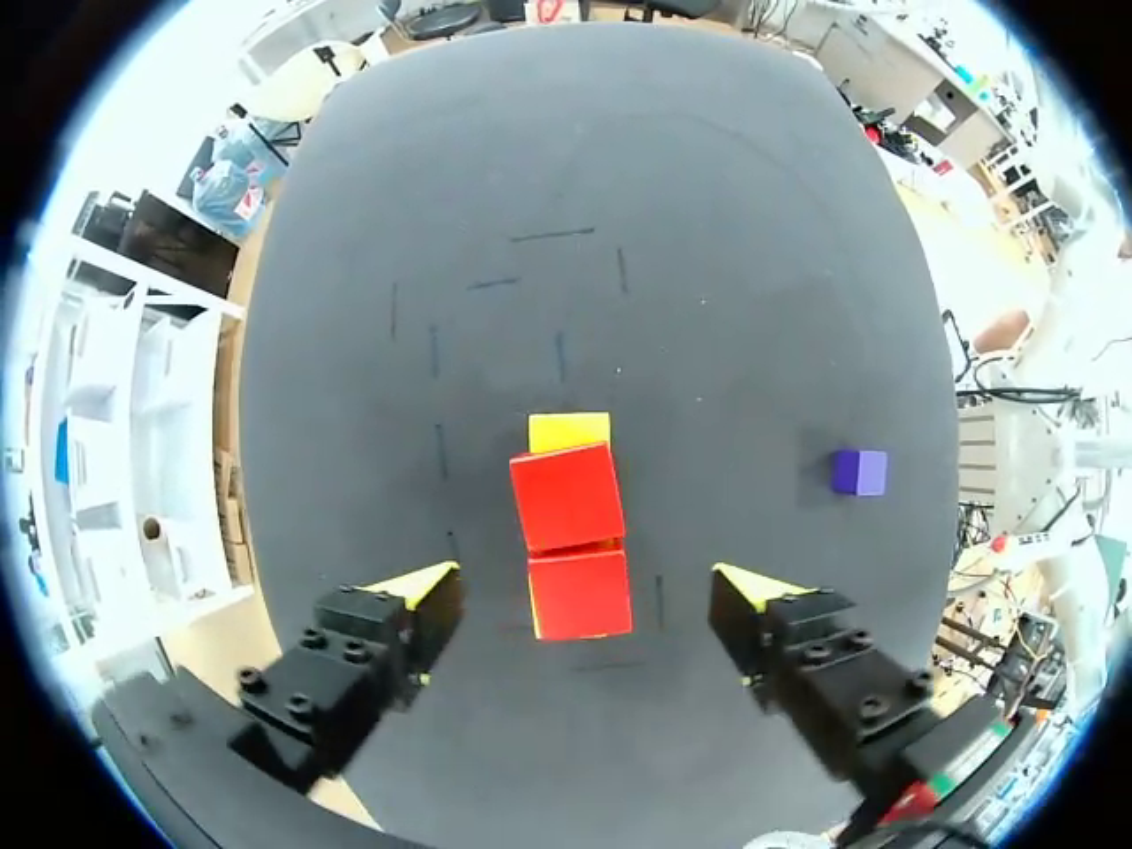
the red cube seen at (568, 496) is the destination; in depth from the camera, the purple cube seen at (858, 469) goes closer
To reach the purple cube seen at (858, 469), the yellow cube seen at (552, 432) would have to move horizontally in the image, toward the right.
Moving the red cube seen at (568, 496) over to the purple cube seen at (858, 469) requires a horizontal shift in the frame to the right.
